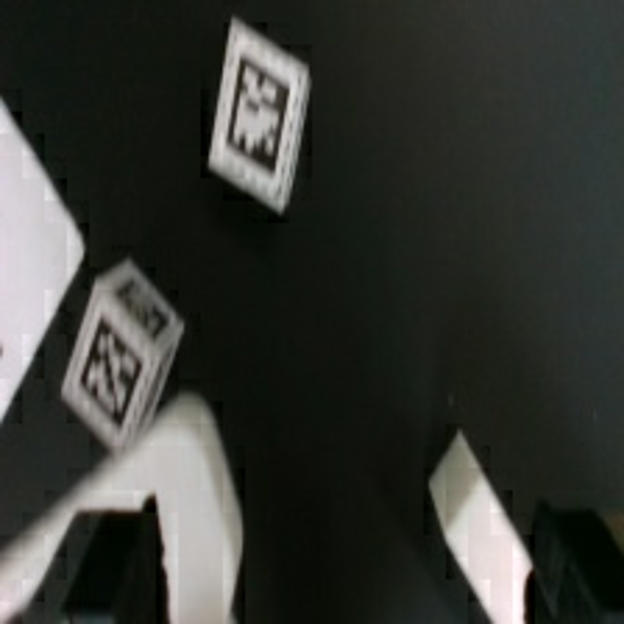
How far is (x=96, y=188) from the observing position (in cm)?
20.1

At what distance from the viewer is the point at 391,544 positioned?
0.216 m

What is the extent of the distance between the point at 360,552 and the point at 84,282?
0.150 m

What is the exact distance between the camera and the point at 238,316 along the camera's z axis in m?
0.206

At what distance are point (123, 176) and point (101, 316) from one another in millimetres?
42

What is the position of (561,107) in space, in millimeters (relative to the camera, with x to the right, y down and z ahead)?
(108, -49, 194)

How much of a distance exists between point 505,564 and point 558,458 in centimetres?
4.9

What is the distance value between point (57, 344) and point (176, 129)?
0.269 feet

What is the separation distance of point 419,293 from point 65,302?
6.49 inches

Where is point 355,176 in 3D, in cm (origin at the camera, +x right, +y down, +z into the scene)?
(1.7, -3.3, 19.9)

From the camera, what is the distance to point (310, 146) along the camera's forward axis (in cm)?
19.7

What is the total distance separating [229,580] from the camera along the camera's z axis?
0.126 metres

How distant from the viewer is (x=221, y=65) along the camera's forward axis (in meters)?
0.195

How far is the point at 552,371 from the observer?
0.677 ft

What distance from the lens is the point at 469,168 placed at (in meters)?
0.197

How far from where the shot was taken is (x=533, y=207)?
199 millimetres

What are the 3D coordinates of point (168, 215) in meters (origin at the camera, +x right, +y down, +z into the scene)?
(-0.068, -0.024, 0.202)

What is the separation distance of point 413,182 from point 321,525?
0.102 meters
